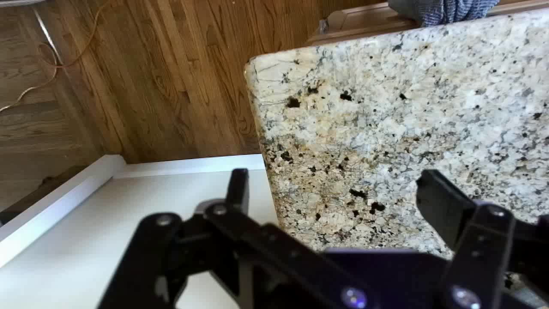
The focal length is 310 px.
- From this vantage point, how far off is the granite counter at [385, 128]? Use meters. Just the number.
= 0.465
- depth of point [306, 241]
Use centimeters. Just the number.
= 60.8
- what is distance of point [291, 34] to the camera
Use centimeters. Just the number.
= 114.3
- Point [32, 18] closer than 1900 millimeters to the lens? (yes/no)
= yes
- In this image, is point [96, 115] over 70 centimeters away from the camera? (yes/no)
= yes
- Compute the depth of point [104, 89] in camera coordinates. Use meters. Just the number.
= 1.435
